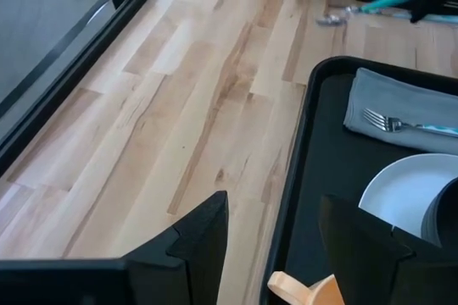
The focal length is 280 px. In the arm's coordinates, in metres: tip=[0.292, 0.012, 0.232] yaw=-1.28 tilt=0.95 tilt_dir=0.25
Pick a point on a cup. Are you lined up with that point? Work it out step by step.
Cup: at (323, 293)
Going straight down, the gripper lands at: (248, 292)
Offset right in the image ≈ 0.058 m
Offset up in the image ≈ -0.013 m
Image right, in the arm's axes = (cos(yaw), sin(yaw)) = (cos(-1.28), sin(-1.28)) = (0.287, -0.958)
Image up, in the arm's axes = (-sin(yaw), cos(yaw)) = (0.958, 0.287)
Move = offset right × image right + offset up × image up = 0.058 × (0.287, -0.958) + (-0.013) × (0.958, 0.287) = (0.004, -0.059) m
Goal = tip + move = (0.292, 0.012) + (0.004, -0.059) = (0.296, -0.047) m
Length of the move = √(0.004² + (-0.059)²) = 0.059 m
Lined up (within 0.02 m)? 0.059 ≥ 0.02, so no
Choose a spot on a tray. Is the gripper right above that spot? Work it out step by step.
Tray: at (337, 159)
Going straight down, the gripper lands at: (248, 292)
Offset right in the image ≈ 0.127 m
Offset up in the image ≈ 0.171 m
Image right, in the arm's axes = (cos(yaw), sin(yaw)) = (cos(-1.28), sin(-1.28)) = (0.287, -0.958)
Image up, in the arm's axes = (-sin(yaw), cos(yaw)) = (0.958, 0.287)
Move = offset right × image right + offset up × image up = 0.127 × (0.287, -0.958) + 0.171 × (0.958, 0.287) = (0.200, -0.073) m
Goal = tip + move = (0.292, 0.012) + (0.200, -0.073) = (0.492, -0.061) m
Length of the move = √(0.200² + (-0.073)²) = 0.213 m
Lined up (within 0.02 m)? 0.213 ≥ 0.02, so no
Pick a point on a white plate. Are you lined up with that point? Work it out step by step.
White plate: at (404, 187)
Going straight down, the gripper lands at: (248, 292)
Offset right in the image ≈ 0.205 m
Offset up in the image ≈ 0.122 m
Image right, in the arm's axes = (cos(yaw), sin(yaw)) = (cos(-1.28), sin(-1.28)) = (0.287, -0.958)
Image up, in the arm's axes = (-sin(yaw), cos(yaw)) = (0.958, 0.287)
Move = offset right × image right + offset up × image up = 0.205 × (0.287, -0.958) + 0.122 × (0.958, 0.287) = (0.176, -0.161) m
Goal = tip + move = (0.292, 0.012) + (0.176, -0.161) = (0.468, -0.149) m
Length of the move = √(0.176² + (-0.161)²) = 0.239 m
Lined up (within 0.02 m)? 0.239 ≥ 0.02, so no
